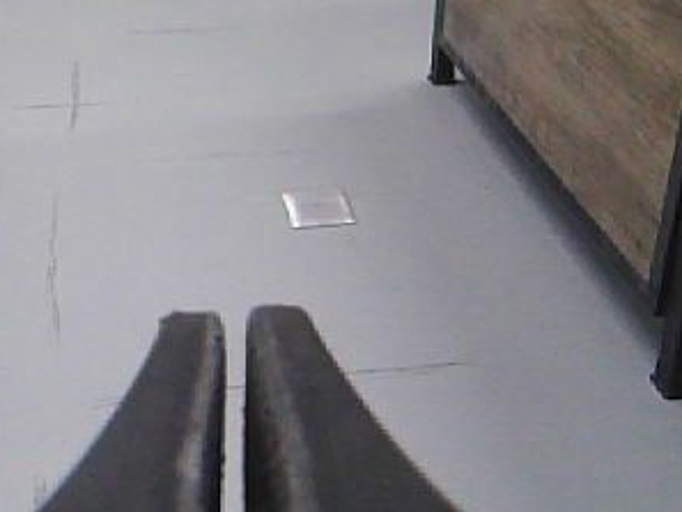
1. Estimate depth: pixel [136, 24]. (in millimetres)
2872 mm.
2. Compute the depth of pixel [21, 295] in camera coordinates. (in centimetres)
182.8 cm.
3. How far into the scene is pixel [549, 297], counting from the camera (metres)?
1.851 m.
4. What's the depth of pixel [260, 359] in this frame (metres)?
0.116 m.
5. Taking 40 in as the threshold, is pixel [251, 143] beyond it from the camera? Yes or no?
Yes.
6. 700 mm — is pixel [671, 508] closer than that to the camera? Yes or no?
No.
